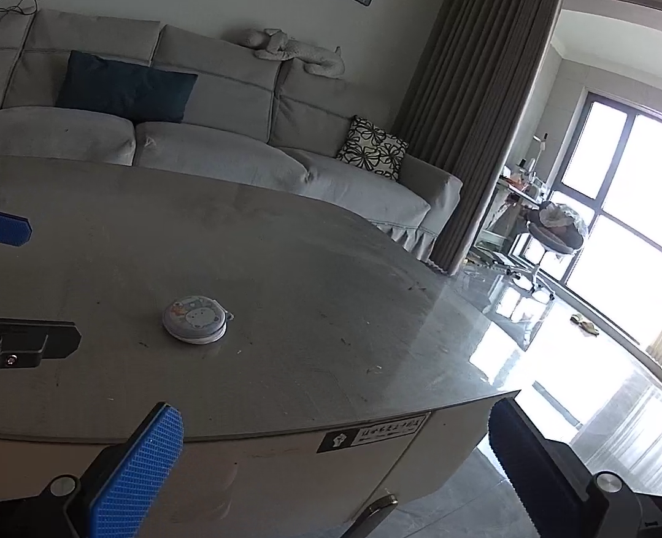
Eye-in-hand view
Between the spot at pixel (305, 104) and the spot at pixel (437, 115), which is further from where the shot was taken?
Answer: the spot at pixel (437, 115)
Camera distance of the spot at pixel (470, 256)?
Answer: around 10.2 ft
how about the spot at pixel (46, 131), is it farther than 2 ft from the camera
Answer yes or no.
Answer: yes
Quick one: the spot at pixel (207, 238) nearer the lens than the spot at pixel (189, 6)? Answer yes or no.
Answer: yes
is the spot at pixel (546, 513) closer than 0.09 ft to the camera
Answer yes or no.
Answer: no
